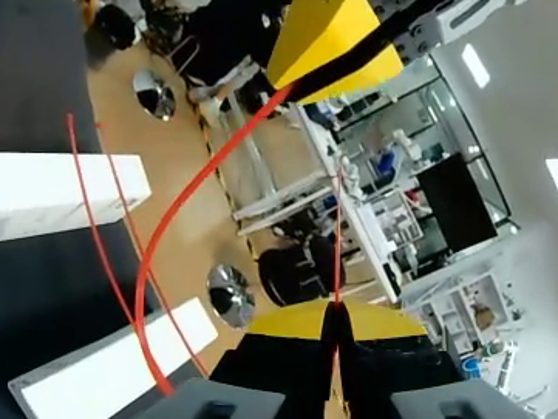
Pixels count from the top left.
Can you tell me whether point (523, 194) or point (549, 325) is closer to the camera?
Point (549, 325) is nearer the lens.
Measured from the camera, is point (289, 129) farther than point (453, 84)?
no
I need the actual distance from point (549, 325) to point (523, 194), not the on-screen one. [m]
~2.2 metres
